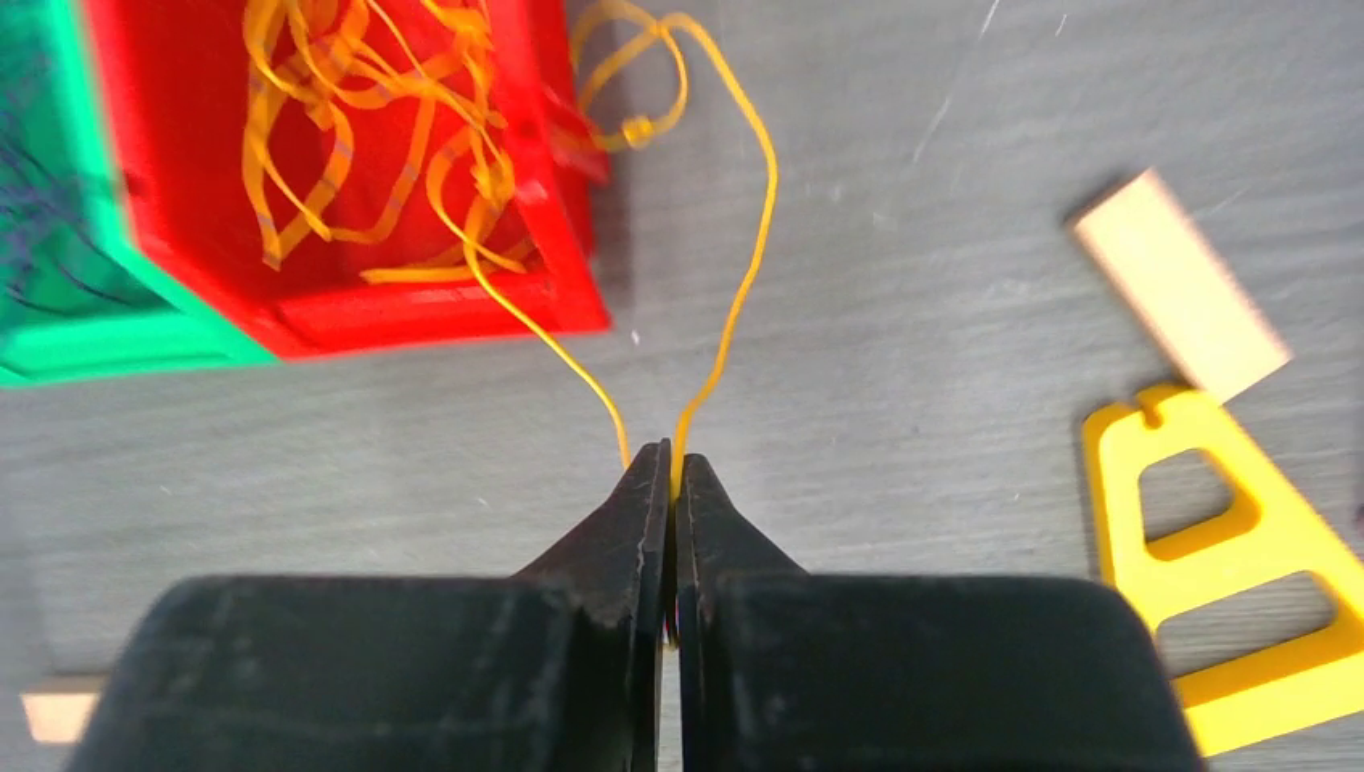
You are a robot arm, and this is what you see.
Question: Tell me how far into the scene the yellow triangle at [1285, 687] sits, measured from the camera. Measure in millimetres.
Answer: 229mm

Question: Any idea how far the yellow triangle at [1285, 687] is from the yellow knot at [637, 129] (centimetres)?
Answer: 28.8cm

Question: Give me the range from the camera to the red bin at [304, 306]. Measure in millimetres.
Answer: 221mm

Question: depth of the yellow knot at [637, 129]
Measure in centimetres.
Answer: 24.2cm

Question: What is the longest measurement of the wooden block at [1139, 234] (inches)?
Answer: 2.9in

